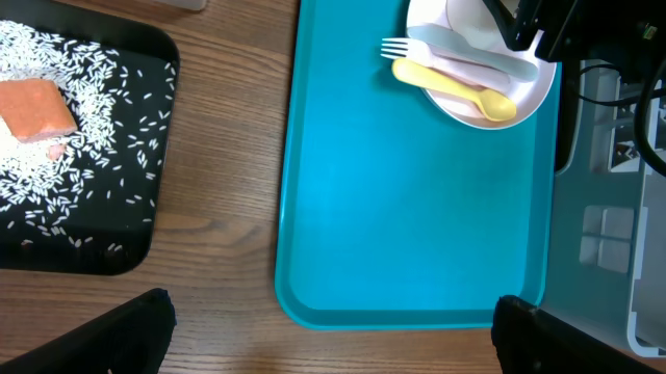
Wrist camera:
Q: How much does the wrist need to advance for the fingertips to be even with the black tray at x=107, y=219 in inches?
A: 6.4 inches
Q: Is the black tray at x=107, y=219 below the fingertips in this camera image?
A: no
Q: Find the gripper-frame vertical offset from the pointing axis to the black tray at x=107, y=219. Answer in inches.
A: 2.8 inches down
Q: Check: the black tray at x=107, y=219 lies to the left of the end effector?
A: yes
